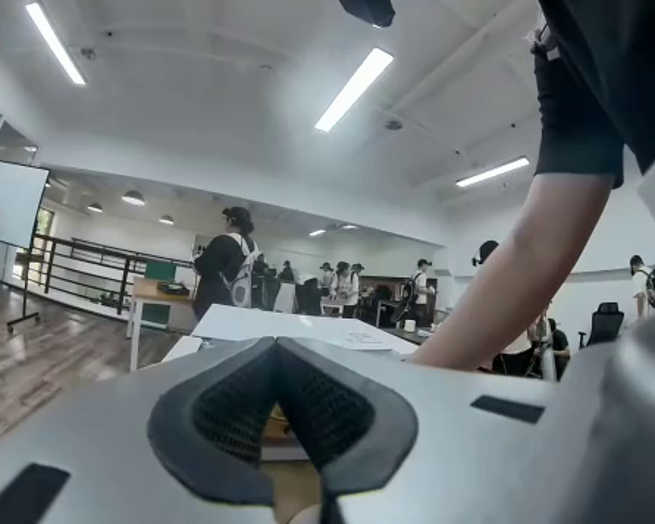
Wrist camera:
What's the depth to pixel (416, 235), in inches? 184.3 in.
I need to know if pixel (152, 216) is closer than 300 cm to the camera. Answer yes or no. No.
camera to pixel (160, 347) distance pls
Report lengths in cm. 215.3 cm.
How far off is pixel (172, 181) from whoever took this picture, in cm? 257.7 cm.
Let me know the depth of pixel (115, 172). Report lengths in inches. 84.5 in.
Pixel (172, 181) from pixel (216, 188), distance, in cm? 68.6 cm.
